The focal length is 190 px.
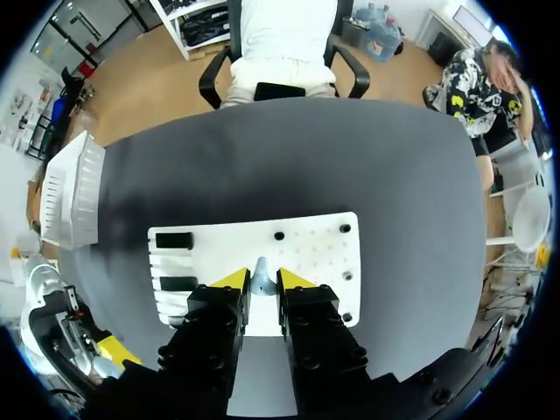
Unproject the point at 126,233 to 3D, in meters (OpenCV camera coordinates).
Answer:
(-0.253, 0.051, 0.252)

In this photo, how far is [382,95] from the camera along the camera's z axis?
1.039 meters

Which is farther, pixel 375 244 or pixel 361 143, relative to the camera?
pixel 361 143

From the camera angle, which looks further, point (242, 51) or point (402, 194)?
point (242, 51)

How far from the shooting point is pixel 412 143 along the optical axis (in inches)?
8.95

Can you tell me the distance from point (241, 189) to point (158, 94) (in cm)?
167.3

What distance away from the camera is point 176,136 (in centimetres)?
26.7

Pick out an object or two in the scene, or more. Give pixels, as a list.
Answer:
- small pale earbud (259, 272)

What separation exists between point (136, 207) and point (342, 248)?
0.322 metres

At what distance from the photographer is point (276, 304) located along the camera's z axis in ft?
0.685

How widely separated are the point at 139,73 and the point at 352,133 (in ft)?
7.987

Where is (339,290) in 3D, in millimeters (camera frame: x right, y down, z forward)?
(87, 109, 204)

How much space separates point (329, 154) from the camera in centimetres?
23.7

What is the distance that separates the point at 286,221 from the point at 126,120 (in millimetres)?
1886

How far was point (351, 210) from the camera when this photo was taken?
0.734 feet

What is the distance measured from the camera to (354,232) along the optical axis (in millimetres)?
213

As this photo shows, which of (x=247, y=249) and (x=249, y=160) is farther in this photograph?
(x=249, y=160)

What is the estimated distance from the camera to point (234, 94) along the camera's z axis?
540 mm
